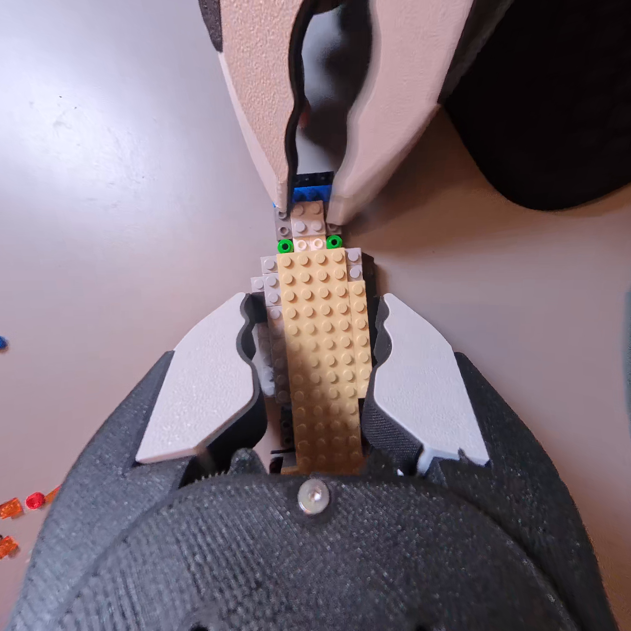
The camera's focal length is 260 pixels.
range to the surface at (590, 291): 14.6 cm
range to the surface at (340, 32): 13.9 cm
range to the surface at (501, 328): 14.7 cm
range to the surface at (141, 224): 14.2 cm
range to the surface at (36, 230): 14.2 cm
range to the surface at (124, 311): 14.4 cm
